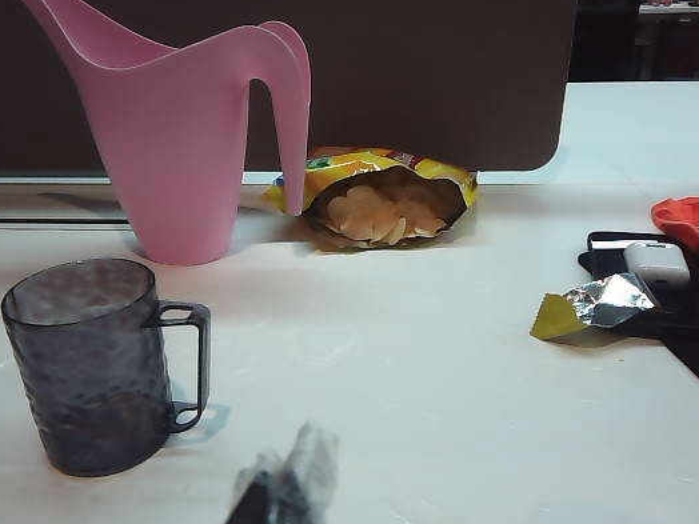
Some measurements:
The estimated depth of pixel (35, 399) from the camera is 31.4 cm.
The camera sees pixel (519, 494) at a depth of 32.1 cm.
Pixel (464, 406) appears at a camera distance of 38.4 cm.
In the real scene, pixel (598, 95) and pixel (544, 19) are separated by 69.2 cm, point to point.
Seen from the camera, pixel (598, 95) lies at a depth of 126.4 cm.
